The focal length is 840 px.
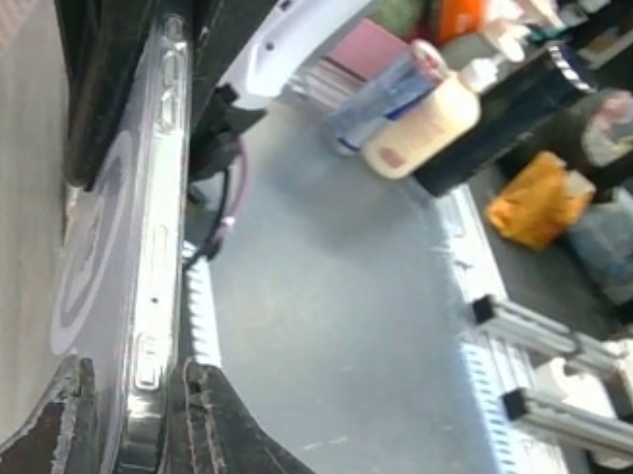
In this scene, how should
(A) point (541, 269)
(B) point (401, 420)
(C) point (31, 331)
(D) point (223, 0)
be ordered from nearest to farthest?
(D) point (223, 0), (C) point (31, 331), (B) point (401, 420), (A) point (541, 269)

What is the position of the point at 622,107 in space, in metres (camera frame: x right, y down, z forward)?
(1.102, -0.475, 3.359)

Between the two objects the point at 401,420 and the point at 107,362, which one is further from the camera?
the point at 401,420

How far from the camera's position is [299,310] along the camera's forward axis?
0.738 metres

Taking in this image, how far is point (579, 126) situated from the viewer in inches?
135.96

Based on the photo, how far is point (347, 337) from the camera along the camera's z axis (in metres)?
0.767

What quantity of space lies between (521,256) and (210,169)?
9.358ft

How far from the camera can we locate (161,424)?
0.135 meters

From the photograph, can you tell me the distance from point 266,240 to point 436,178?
1.072 ft

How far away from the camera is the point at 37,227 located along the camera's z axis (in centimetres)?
57.5

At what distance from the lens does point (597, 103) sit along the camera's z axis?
3457 millimetres

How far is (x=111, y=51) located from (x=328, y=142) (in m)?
0.752

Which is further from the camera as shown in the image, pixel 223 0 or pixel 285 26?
pixel 285 26

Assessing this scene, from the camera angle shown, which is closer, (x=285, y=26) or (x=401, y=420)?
(x=285, y=26)

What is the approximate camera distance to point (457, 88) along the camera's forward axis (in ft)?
3.008

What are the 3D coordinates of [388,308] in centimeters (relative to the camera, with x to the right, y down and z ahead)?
(6.6, 7.1, 84.4)

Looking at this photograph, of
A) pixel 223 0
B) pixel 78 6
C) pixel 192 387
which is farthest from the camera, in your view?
pixel 78 6

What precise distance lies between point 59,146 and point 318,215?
0.961ft

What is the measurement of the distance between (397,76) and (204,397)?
2.643 feet

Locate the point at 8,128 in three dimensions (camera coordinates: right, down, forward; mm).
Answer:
(-233, -83, 607)

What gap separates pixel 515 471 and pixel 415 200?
1.067ft

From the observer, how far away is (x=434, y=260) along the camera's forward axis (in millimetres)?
968

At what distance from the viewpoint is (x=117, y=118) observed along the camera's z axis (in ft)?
0.679
